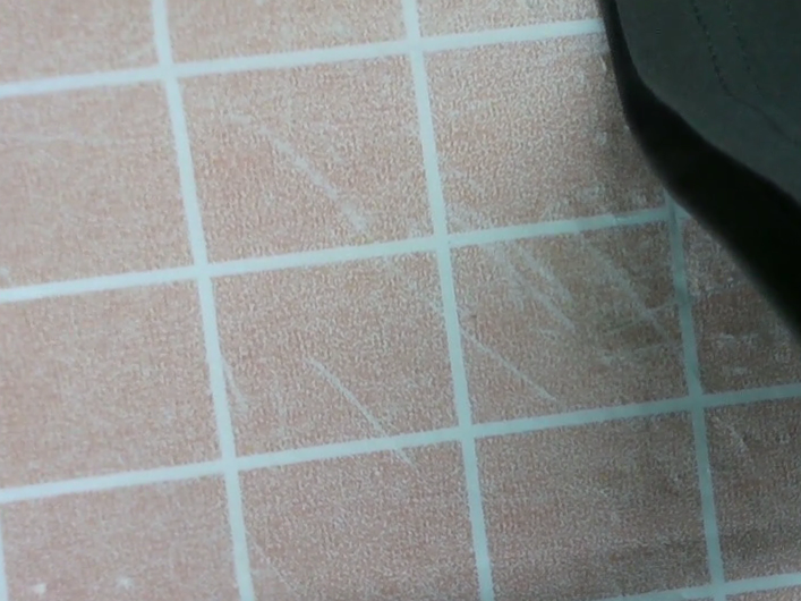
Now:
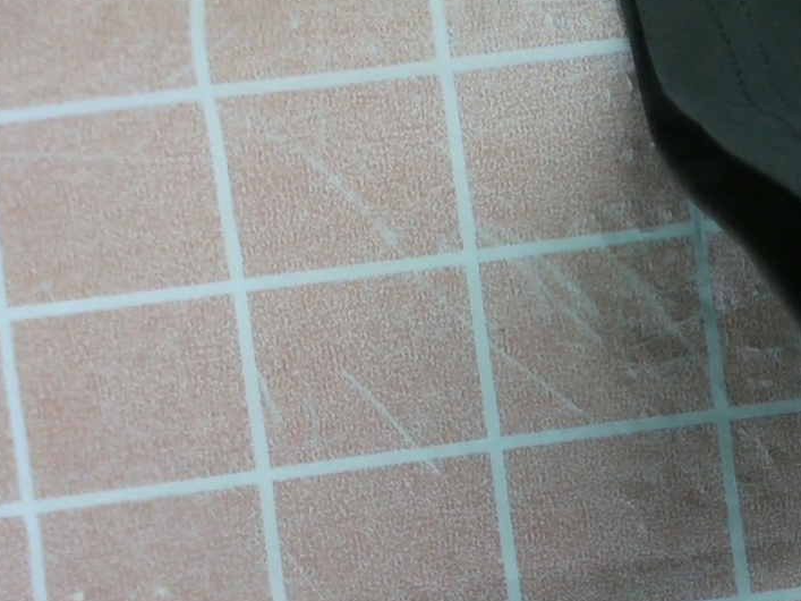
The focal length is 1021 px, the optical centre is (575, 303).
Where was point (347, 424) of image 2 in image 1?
[315, 412]
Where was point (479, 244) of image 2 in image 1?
[450, 229]
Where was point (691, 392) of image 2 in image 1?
[665, 380]
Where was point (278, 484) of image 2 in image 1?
[244, 474]
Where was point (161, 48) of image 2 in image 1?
[121, 25]
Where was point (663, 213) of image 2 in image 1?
[637, 198]
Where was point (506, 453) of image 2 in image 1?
[478, 441]
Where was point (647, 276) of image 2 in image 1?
[621, 261]
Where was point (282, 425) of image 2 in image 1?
[248, 414]
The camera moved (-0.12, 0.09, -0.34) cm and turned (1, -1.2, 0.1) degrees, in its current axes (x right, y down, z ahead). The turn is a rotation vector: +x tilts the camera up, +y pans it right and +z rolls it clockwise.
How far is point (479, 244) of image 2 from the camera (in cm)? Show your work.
In image 1: (450, 229)
Lens distortion: small
Corrected for the turn = (450, 229) rotated by (-1, 1.2, -0.1) degrees = (472, 247)
Disparity in x = 472 - 479 = -7 px, too small to triangulate
Depth ~ 21.5 cm
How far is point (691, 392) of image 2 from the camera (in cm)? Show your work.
In image 1: (665, 380)
Lens distortion: small
Corrected for the turn = (665, 380) rotated by (-1, 1.2, -0.1) degrees = (687, 398)
Disparity in y = 398 - 392 = 6 px, too small to triangulate
Depth ~ 21.7 cm
